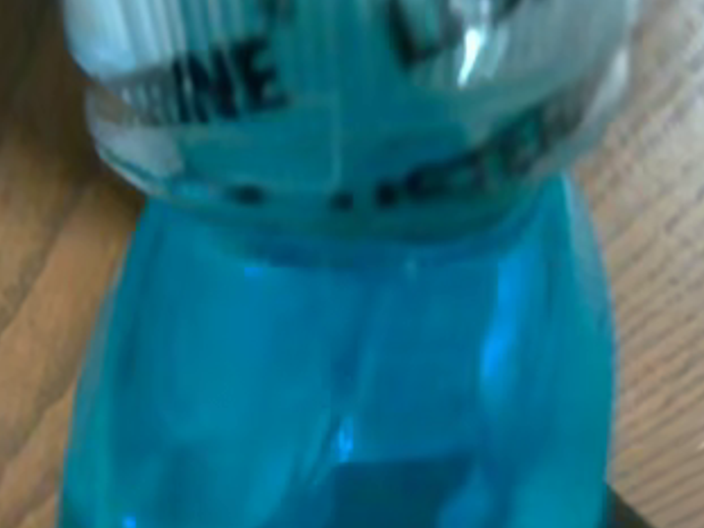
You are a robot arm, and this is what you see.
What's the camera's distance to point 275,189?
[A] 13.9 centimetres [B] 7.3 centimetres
[B]
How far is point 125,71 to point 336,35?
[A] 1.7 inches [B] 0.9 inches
[B]
